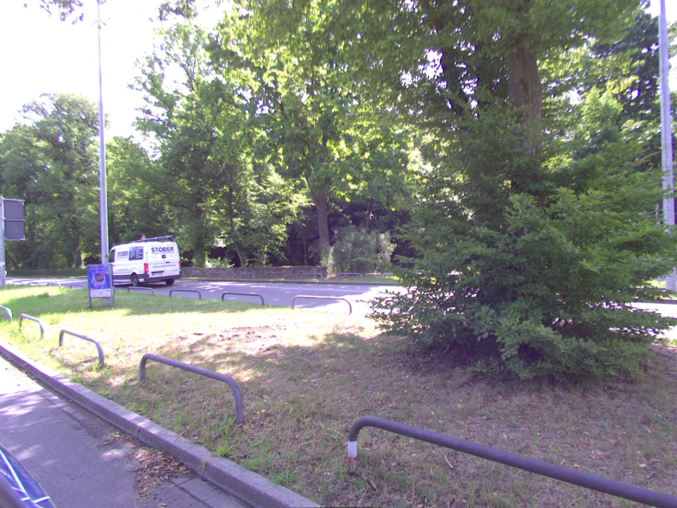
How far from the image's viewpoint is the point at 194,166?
31974 mm

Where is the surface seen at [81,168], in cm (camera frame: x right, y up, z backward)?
(-3024, 975, -4984)

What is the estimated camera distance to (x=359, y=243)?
2636cm

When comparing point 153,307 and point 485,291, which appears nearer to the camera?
point 485,291

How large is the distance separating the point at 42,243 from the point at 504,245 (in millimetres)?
73692

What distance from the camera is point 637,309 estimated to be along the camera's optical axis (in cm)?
382

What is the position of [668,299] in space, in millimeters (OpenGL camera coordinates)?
(3561, -483, -4531)

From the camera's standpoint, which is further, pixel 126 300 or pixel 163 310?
pixel 126 300

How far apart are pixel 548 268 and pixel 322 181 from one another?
810 inches

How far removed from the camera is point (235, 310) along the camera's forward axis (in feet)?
33.5

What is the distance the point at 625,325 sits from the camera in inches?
145

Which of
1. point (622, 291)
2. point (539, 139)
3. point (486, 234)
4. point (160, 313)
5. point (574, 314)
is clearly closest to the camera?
point (622, 291)

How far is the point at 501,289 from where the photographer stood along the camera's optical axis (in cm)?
431

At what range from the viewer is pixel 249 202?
2995 cm

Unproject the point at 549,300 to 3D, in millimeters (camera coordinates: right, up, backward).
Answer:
(2010, -427, -4004)

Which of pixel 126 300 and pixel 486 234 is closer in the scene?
pixel 486 234

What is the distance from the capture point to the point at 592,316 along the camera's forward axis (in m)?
3.77

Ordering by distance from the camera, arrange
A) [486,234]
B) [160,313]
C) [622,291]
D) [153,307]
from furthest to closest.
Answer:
[153,307]
[160,313]
[486,234]
[622,291]

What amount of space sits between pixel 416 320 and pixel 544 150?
404 centimetres

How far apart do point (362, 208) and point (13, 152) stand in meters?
42.9

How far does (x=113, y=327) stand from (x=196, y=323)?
1.69 metres

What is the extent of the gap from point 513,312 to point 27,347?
24.5 feet

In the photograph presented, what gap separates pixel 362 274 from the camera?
86.1 feet
